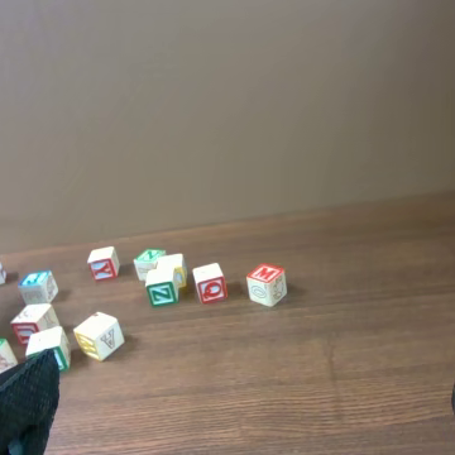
Can you tell me the distance from the gripper's fingers to the animal cube at pixel (99, 334)? Round it.
33 cm.
Is the bee-and-Y cube at pixel (37, 317) sitting left or right of the fingertips?
Left.
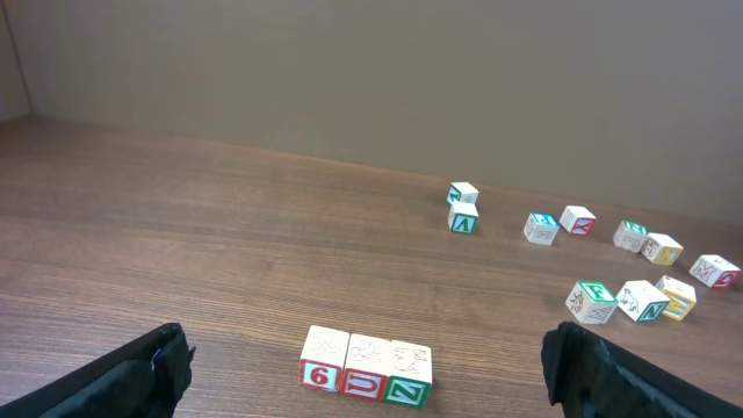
Can you tell me the distance from the gripper's fingers to the animal cube at pixel (643, 301)? Round it.
40 cm.
Is the red-lettered cube at pixel (326, 343) sitting left or right of the fingertips?
Left.
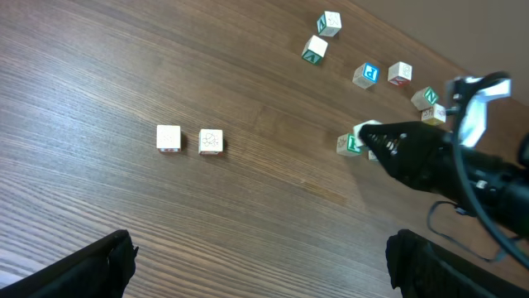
Can you tell me the distance from the gripper's fingers to the animal cube at pixel (316, 45)? Round it.
42 cm.
